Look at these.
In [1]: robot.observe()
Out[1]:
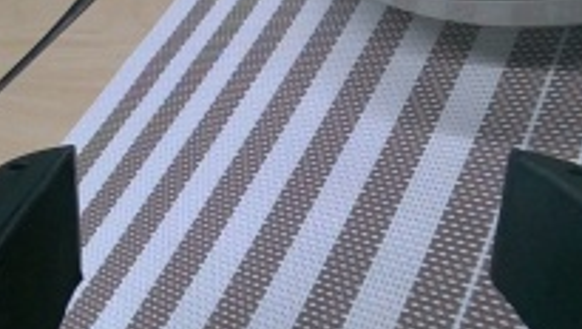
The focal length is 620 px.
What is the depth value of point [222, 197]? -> Approximately 18.2 centimeters.
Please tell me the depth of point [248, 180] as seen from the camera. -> 18.3 centimeters from the camera.
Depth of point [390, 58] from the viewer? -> Estimated at 19.4 centimeters.
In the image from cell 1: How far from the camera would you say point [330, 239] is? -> It's 15.9 centimeters away.
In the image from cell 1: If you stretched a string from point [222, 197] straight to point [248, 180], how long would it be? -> roughly 0.9 centimeters
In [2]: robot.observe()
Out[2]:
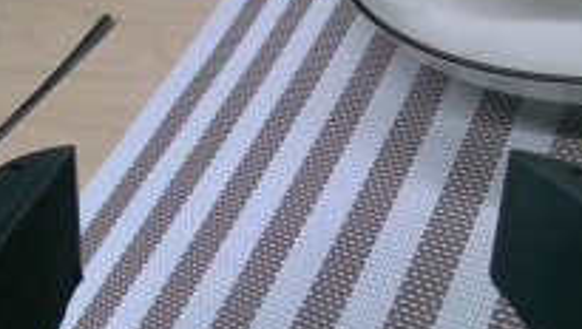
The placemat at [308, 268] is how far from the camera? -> Depth: 17.4 centimeters.
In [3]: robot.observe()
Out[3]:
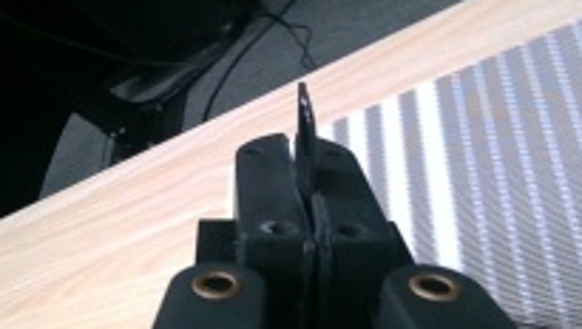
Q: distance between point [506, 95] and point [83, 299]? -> About 33.0 centimeters.
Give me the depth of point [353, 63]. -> Its depth is about 40.5 centimeters.
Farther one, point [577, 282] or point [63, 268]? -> That's point [63, 268].
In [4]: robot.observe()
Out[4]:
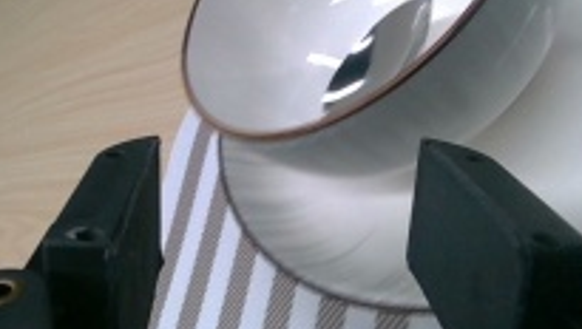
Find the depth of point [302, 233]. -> 21.0 centimeters or so.
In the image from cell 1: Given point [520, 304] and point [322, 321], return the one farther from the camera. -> Point [322, 321] is more distant.
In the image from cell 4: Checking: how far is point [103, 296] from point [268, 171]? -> Just about 16.1 centimeters.
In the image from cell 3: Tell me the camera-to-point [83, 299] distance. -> It's 46.1 centimeters away.
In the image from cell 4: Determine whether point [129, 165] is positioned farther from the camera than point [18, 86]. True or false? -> False.
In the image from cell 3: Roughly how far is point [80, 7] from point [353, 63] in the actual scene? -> I'd say 132.8 centimeters.
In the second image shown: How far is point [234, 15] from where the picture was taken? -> Roughly 26.4 centimeters from the viewpoint.
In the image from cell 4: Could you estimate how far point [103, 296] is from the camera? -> 7.2 centimeters.
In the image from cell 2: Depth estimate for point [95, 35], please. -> Estimated at 29.5 centimeters.
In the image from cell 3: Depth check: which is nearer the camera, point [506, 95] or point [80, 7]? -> I'd say point [506, 95].
